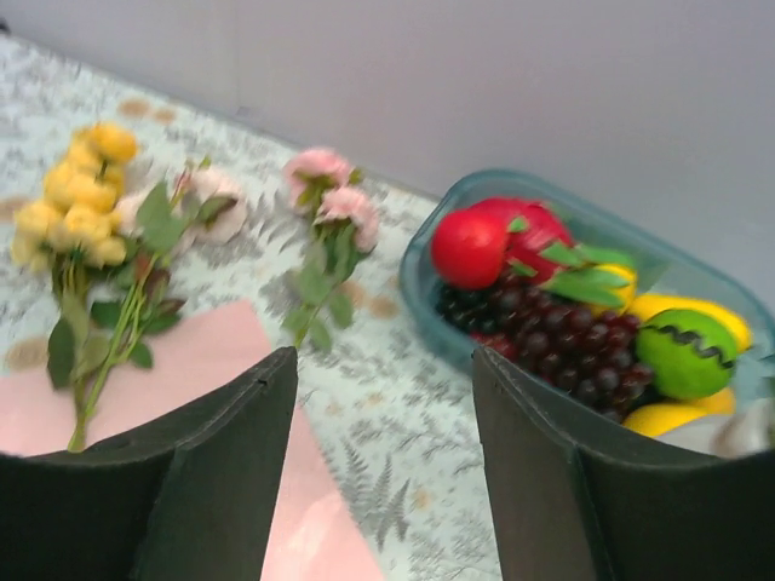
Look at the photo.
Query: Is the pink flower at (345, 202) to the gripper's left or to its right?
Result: Left.
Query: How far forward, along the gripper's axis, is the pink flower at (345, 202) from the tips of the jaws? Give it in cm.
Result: About 31.2cm.
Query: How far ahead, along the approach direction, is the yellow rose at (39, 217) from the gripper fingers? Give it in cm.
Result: About 24.2cm.
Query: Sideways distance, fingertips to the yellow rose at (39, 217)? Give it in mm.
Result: Left: 312mm.
